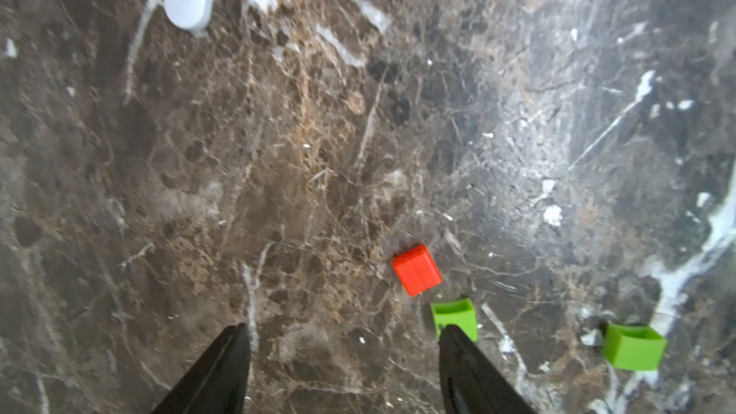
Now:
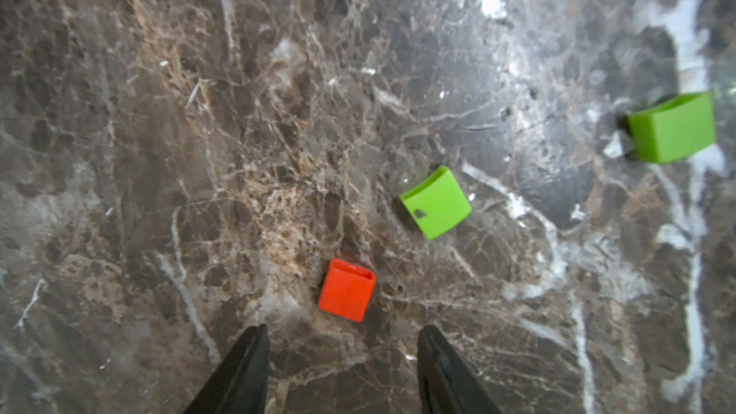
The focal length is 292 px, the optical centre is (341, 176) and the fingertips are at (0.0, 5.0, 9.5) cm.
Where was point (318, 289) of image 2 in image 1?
[347, 335]
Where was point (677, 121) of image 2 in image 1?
[636, 348]
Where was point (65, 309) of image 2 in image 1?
[161, 270]
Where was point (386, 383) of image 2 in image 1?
[365, 413]
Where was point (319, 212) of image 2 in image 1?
[370, 289]
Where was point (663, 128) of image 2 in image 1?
[625, 348]
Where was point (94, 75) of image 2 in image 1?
[252, 129]
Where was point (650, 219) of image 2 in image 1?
[591, 392]
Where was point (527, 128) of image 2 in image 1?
[536, 301]
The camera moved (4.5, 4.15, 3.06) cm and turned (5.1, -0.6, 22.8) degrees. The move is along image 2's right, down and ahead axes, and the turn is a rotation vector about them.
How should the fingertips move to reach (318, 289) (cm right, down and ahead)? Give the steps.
Same point in image 1: (347, 335)
Lens distortion: small
With the camera's turn undone = (347, 335) rotated by (-5.1, 0.6, -22.8) degrees = (420, 354)
Parallax in x = 420 - 318 = 102 px
Pixels from centre = 420 - 341 = 79 px
Depth = (focal length · move right - pixels from centre · move ahead) / parallax = (292 · 4.5 - 79 · 3.06) / 102 = (1314 - 241.74) / 102 = 1072.26 / 102 = 10.5 cm
Right of the camera ≈ -0.8 cm
Down from the camera ≈ 3.8 cm
Offset = (right, down, depth) - fingertips = (-0.8, 3.8, 10.5) - (0.0, 5.0, 9.5) = (-0.8, -1.2, 1.0) cm
If I closed now, would that point be between the fingertips? maybe
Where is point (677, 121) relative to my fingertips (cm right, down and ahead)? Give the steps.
Same point in image 1: (636, 348)
Lens distortion: small, but non-square pixels can throw off triangulation
Depth by eye ≈ 9.2 cm
Right of the camera = (x - centre x) · depth / focal length = (677 - 341) · 9.2 / 292 = 10.6 cm
Down from the camera = (y - centre y) · depth / focal length = (121 - 176) · 9.2 / 292 = -1.7 cm
Offset = (right, down, depth) - fingertips = (10.6, -1.7, 9.2) - (0.0, 5.0, 9.5) = (10.6, -6.7, -0.3) cm
If I closed now, would that point be between the fingertips? no
